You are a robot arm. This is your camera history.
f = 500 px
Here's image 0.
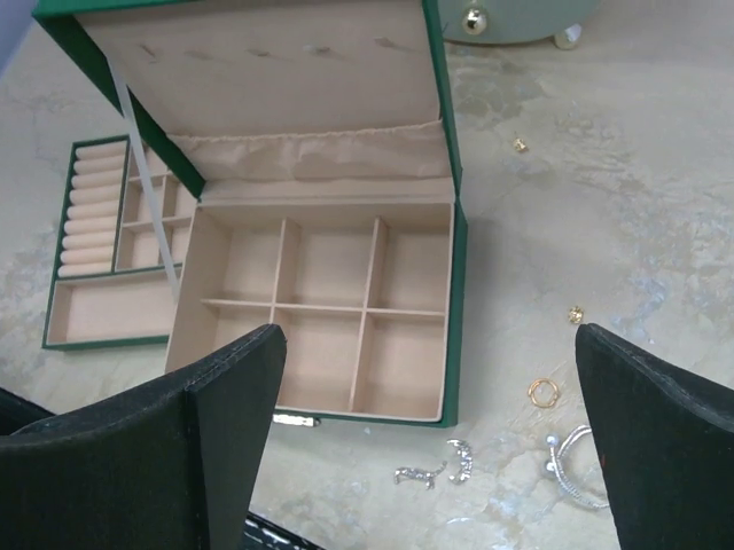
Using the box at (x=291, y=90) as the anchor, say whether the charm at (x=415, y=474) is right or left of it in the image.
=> right
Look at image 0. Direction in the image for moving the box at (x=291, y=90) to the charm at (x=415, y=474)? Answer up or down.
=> down
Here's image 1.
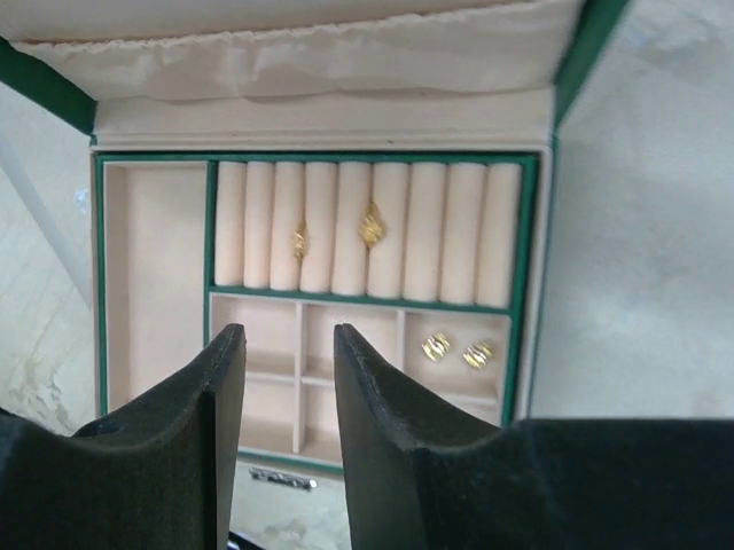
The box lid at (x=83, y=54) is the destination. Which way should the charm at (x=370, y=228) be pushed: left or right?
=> left
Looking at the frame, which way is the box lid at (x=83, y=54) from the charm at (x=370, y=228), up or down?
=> up
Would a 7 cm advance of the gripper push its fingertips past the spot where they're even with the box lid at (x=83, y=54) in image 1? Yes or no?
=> No
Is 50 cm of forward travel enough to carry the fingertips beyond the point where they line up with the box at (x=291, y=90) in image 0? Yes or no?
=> Yes
